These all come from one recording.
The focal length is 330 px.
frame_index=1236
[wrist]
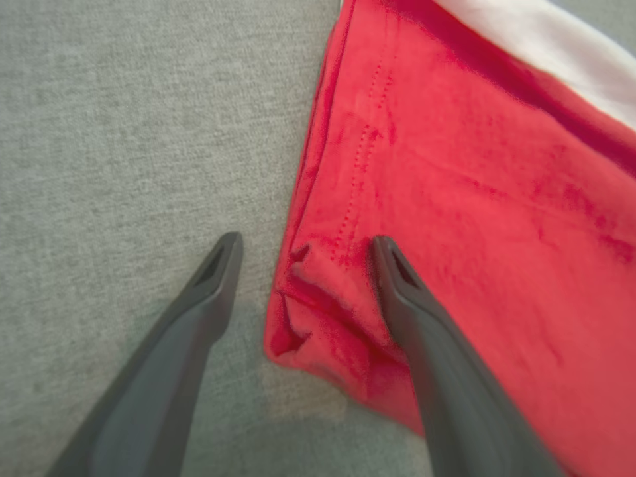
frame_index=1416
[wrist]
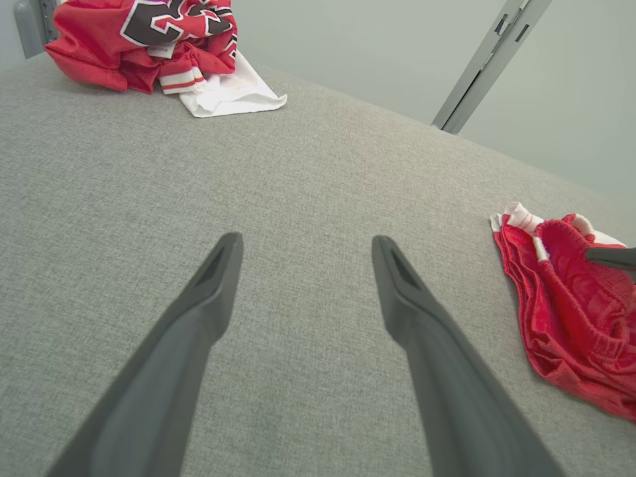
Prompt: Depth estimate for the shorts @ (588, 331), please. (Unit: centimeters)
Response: 21.5 centimetres

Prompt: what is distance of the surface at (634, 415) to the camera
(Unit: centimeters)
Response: 22.3 centimetres

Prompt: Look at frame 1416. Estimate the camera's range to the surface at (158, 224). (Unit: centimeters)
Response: 20.3 centimetres

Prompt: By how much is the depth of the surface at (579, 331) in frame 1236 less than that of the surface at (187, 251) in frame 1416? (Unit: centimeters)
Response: 8.2 centimetres

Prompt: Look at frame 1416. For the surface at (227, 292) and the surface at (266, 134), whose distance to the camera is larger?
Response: the surface at (266, 134)

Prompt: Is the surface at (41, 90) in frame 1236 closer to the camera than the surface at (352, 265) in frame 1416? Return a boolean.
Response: true

